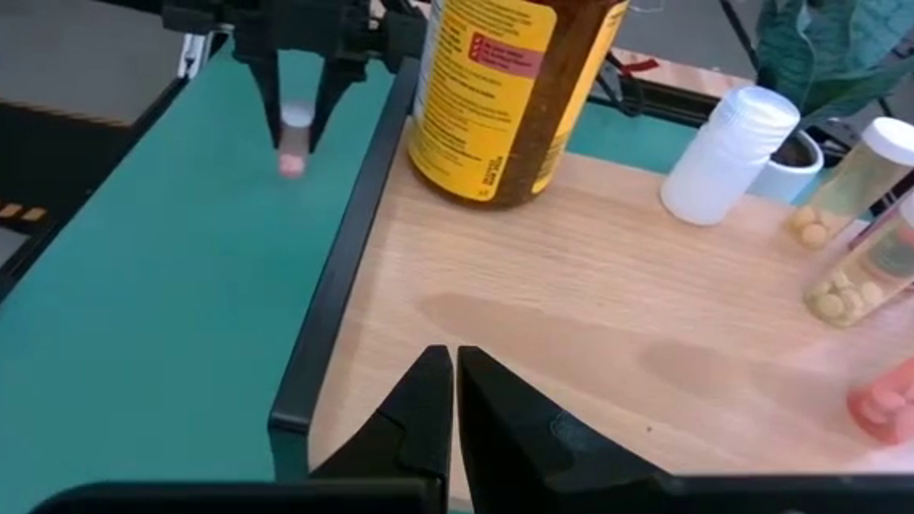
The estimated distance from the pill bottle located at [516, 50] to the pink bottle located at [889, 405] is 19 cm.
The pill bottle located at [516, 50] sits 18 cm from the camera.
In reality, the white-lidded jar located at [754, 119] is 3 cm wide.
The distance from the camera to the pink bottle located at [889, 405] is 19 cm.
